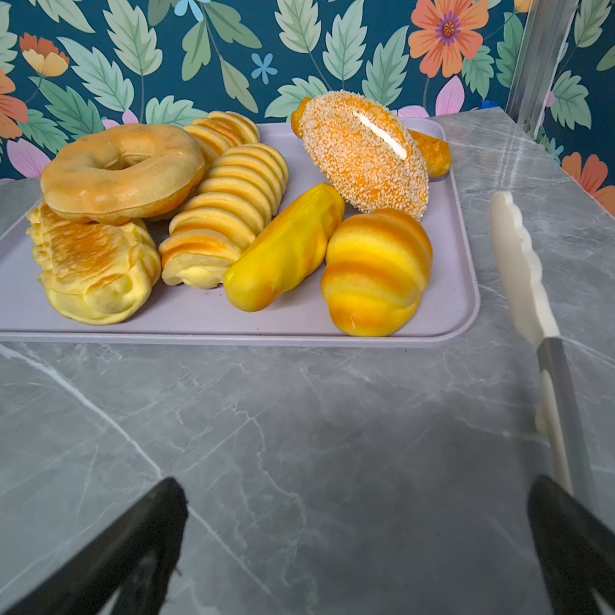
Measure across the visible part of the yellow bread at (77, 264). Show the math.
Physical size ≈ 8.2 cm
Edges: (34, 257), (156, 279)
Size in the image = √((156 − 34)² + (279 − 257)²) = 124 px
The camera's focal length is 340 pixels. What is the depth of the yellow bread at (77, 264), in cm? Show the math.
Depth = focal length × physical size / size in the image = 340 × 8.2 / 124 = 22.5 cm
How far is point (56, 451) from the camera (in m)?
0.183
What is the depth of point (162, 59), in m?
0.359
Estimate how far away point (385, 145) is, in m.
0.234
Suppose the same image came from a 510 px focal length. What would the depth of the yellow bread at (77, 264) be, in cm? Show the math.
Depth = focal length × physical size / size in the image = 510 × 8.2 / 124 = 33.7 cm
